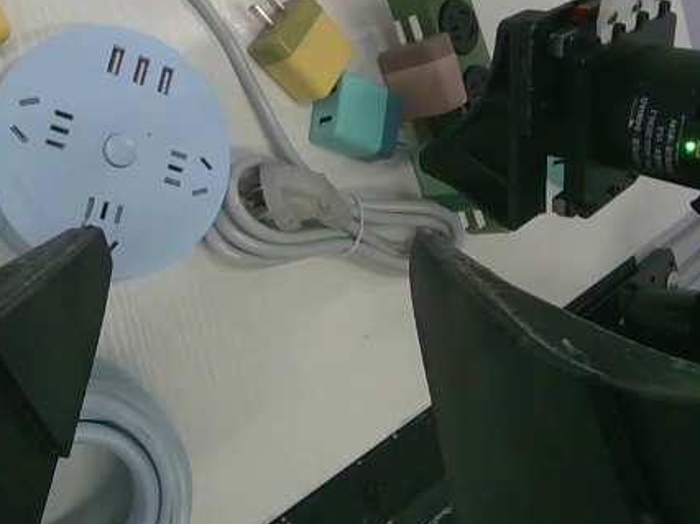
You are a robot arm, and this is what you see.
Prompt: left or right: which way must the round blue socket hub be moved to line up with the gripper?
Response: right

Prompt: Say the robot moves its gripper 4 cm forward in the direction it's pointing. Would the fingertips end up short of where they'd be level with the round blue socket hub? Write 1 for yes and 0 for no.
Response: 1

